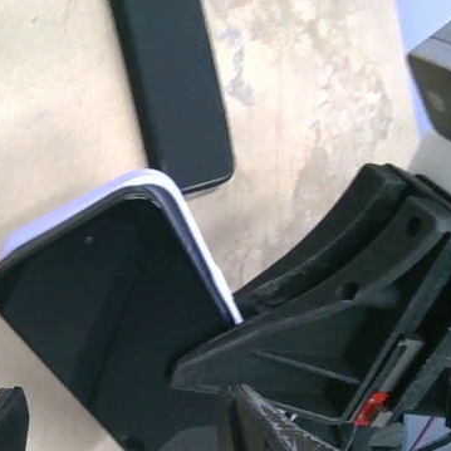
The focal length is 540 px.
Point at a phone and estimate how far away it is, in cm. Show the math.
Position in the image: (109, 290)
Opposite edges: (55, 373), (227, 286)
Size in pixels = √((227 − 55)² + (373 − 286)²) = 193 px
True size ≈ 7.7 cm
Distance from the camera = focal length × true size ÷ size in pixels = 540 × 7.7 ÷ 193 = 21.5 cm
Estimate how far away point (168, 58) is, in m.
0.328
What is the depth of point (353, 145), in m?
0.525
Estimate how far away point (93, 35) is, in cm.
30.1
